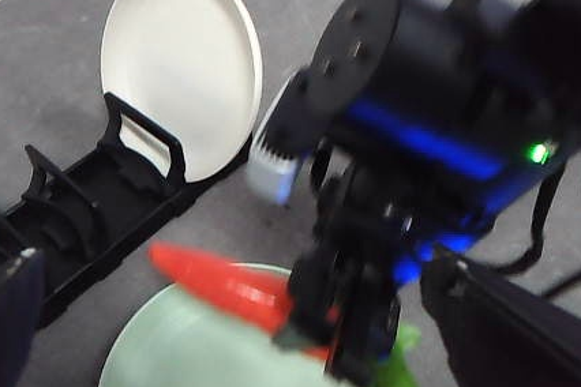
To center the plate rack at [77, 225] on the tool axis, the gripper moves 14 centimetres left and 18 centimetres down.
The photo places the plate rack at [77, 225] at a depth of 54 centimetres.
